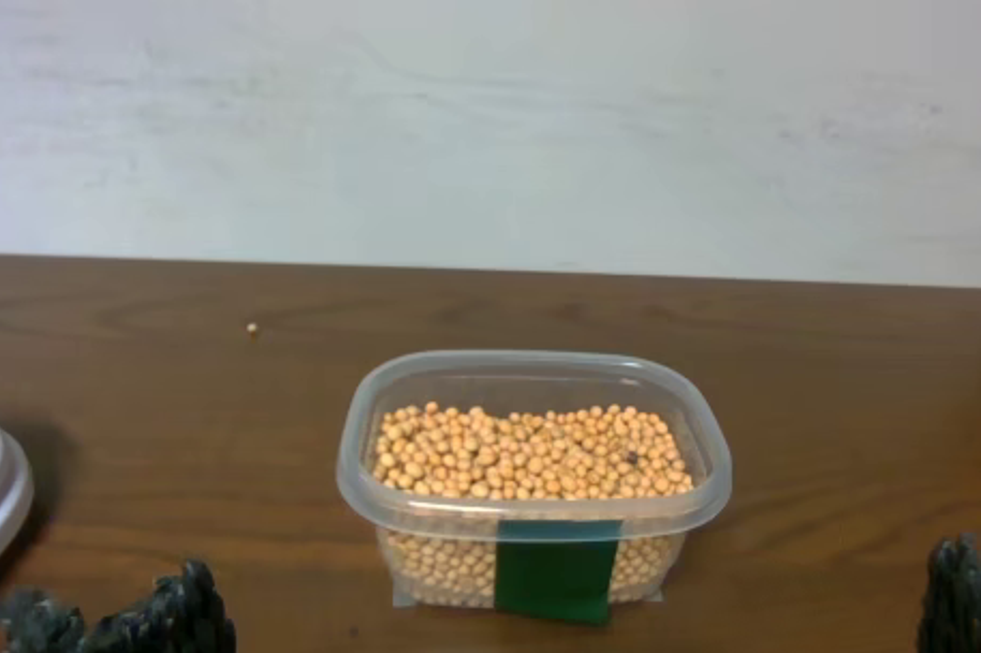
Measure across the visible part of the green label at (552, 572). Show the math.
Real size: about 4.4 cm
Edge pixels: (496, 572), (610, 572)
Size in the image = 610 - 496 = 114 px
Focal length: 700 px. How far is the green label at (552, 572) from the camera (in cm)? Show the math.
Distance from the camera = focal length * real size / size in the image = 700 * 4.4 / 114 = 27.0 cm
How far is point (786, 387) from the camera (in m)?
0.478
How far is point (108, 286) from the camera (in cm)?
52.6
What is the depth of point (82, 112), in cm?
51.3
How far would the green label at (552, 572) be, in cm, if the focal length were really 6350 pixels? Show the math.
Distance from the camera = focal length * real size / size in the image = 6350 * 4.4 / 114 = 245.1 cm
